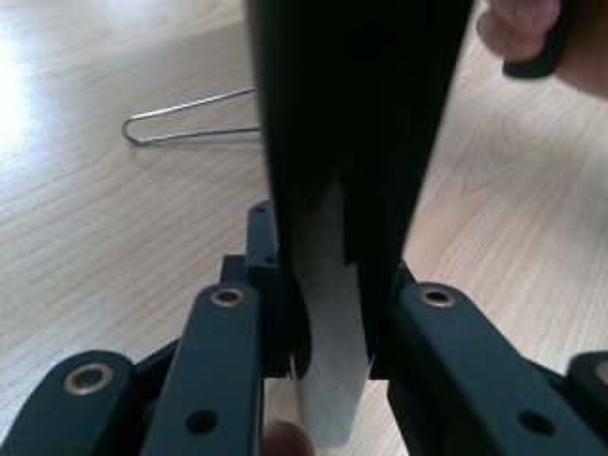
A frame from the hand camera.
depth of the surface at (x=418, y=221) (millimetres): 212
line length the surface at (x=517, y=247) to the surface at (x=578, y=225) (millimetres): 56
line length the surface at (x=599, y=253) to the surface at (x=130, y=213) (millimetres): 243
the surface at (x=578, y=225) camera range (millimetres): 250
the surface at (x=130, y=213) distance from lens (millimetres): 165
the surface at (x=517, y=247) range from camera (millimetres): 222
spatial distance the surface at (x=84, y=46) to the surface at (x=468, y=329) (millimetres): 250
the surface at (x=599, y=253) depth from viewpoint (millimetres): 238
